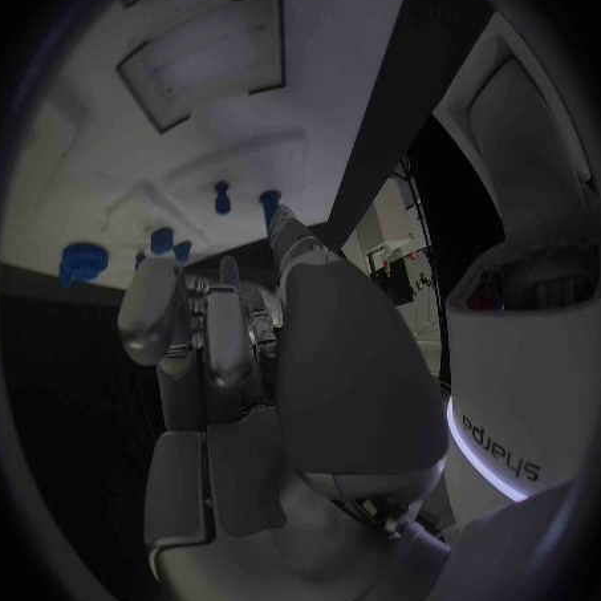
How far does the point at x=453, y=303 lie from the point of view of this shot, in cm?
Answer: 16.3 centimetres from the camera.
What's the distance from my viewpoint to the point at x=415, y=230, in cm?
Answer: I'd say 229.9 centimetres.
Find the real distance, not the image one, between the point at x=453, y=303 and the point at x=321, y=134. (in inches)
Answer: approx 7.8 inches
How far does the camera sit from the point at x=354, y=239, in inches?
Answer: About 57.0 inches from the camera.
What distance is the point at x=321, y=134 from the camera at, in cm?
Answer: The camera is 11.7 centimetres from the point at x=321, y=134.
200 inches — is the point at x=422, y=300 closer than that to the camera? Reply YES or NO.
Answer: YES
